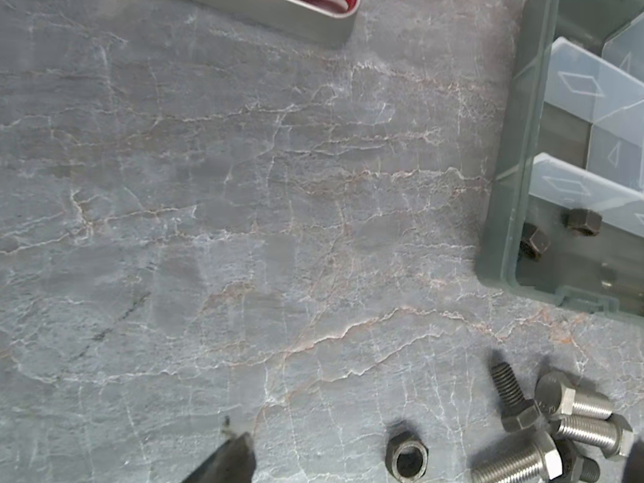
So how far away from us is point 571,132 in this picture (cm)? 24.6 cm.
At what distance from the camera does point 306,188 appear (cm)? 22.8 cm.
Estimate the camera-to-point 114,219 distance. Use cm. 21.9 cm.
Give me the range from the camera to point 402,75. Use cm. 23.8 cm.
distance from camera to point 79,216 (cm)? 21.7 cm.
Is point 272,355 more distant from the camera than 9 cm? Yes.
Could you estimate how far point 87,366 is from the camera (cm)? 21.3 cm.
